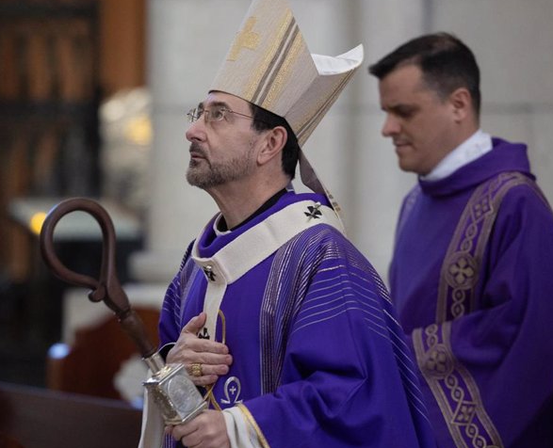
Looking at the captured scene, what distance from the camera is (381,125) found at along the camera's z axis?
1108cm

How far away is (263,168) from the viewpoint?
5547 mm

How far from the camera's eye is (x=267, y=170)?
556 cm

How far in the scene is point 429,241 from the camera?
7.62 meters

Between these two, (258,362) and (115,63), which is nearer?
(258,362)

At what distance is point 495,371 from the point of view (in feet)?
22.2

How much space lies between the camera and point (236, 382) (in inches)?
208

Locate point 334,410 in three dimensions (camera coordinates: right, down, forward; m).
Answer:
(0.12, 0.39, 4.87)

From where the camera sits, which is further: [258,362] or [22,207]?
[22,207]

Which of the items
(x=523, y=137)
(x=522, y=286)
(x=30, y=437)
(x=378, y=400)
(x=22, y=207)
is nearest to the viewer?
(x=378, y=400)

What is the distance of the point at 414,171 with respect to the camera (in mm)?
7692

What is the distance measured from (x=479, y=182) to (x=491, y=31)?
338 cm

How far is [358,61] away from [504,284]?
1.30 m

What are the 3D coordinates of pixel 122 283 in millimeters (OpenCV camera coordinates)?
(-1117, 435, 16853)

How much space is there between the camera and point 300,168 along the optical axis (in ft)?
19.3

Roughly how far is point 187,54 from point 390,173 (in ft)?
4.01

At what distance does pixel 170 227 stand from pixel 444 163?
4.21 meters

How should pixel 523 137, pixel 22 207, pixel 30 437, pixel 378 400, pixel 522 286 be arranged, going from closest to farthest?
pixel 378 400, pixel 522 286, pixel 30 437, pixel 523 137, pixel 22 207

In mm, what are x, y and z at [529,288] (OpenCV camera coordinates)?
(738, 188, 6736)

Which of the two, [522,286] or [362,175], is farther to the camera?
[362,175]

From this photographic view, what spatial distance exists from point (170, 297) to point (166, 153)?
5.49 m

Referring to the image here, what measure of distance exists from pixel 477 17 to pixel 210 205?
1676 mm

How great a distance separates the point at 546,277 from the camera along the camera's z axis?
682 centimetres
